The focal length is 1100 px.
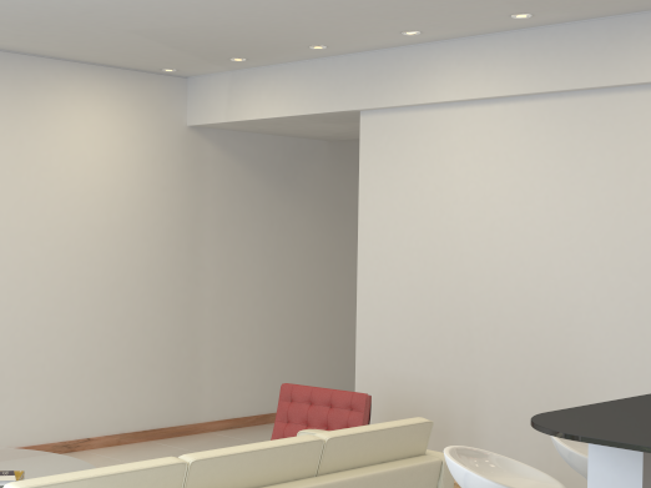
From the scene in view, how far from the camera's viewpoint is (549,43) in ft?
24.1

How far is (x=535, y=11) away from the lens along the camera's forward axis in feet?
22.7

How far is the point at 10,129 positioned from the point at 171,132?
163cm

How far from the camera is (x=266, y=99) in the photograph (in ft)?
29.8

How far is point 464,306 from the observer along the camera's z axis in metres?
7.87

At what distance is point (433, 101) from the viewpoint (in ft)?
26.1

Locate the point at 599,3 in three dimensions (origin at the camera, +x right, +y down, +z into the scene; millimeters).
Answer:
(1603, -1417, 6682)

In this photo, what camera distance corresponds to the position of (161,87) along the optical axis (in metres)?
9.53

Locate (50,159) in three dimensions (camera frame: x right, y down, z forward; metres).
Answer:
(-2.20, -0.68, 8.68)

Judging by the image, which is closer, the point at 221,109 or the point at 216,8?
the point at 216,8

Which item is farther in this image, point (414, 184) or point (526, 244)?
point (414, 184)

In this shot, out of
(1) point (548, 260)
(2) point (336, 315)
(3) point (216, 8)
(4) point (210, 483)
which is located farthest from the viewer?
(2) point (336, 315)

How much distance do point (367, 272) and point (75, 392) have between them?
2598 millimetres

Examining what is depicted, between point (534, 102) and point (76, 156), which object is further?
point (76, 156)

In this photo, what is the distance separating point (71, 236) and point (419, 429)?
14.6ft

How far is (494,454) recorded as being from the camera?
427 cm

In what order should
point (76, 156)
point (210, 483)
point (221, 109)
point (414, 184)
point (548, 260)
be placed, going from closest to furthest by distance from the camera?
point (210, 483), point (548, 260), point (414, 184), point (76, 156), point (221, 109)

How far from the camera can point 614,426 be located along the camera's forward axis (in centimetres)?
353

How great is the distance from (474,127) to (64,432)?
4.05 metres

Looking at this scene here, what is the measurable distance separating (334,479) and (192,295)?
17.1 ft

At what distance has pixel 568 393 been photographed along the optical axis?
7.33 metres

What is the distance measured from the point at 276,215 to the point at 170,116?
158 cm

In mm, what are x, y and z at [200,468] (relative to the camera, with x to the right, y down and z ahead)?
(-488, 875, 4275)
